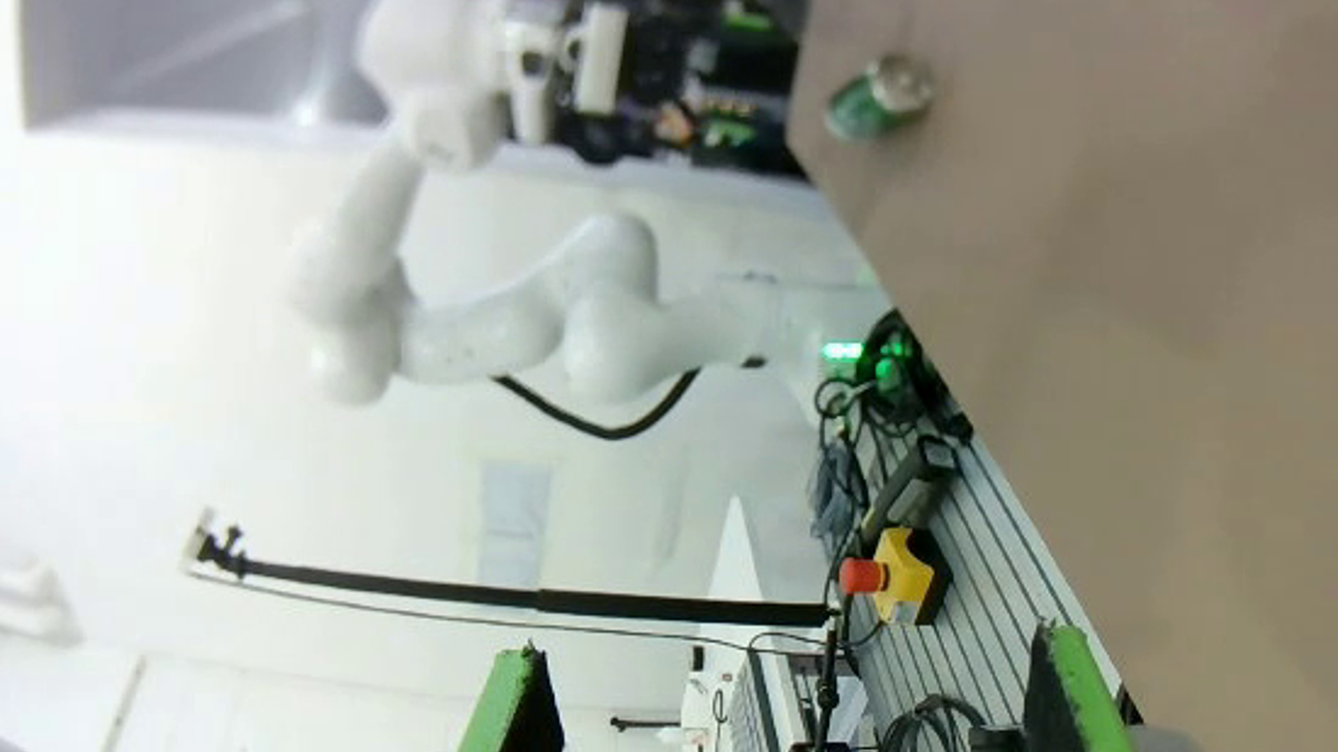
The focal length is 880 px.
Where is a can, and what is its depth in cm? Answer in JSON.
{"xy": [874, 98], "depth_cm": 69.6}
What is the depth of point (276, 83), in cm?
189.4
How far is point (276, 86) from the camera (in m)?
1.89
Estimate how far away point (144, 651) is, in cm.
221.0
